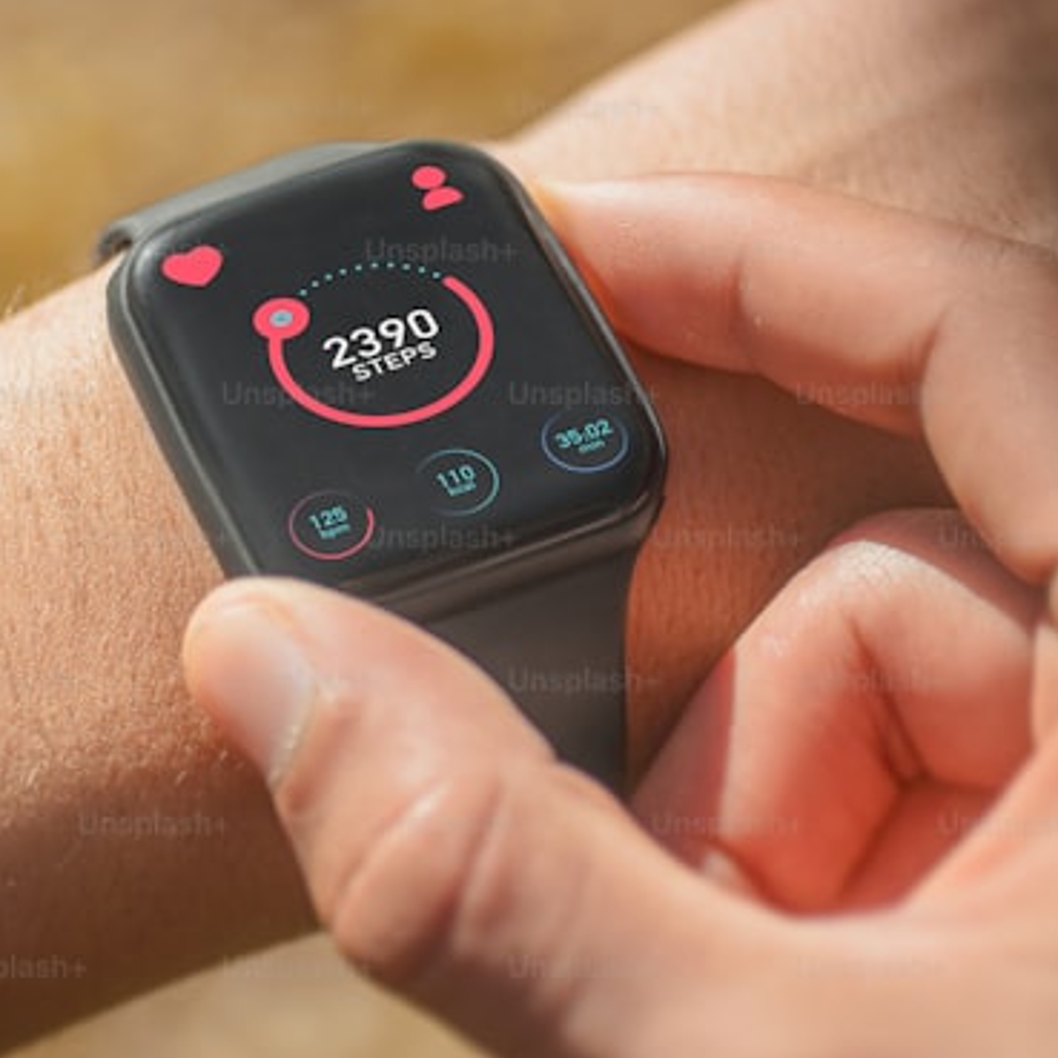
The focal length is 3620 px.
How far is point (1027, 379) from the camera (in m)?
0.308
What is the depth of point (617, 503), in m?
0.326
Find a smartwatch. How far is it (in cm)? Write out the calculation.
Position in the image: (405, 408)
Edges: (199, 190), (623, 769)
Span in the image = √((623 − 199)² + (769 − 190)²) = 718 px
Physical span ≈ 6.6 cm
Depth = focal length × physical span / span in the image = 3620 × 6.6 / 718 = 33.3 cm
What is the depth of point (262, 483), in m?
0.327
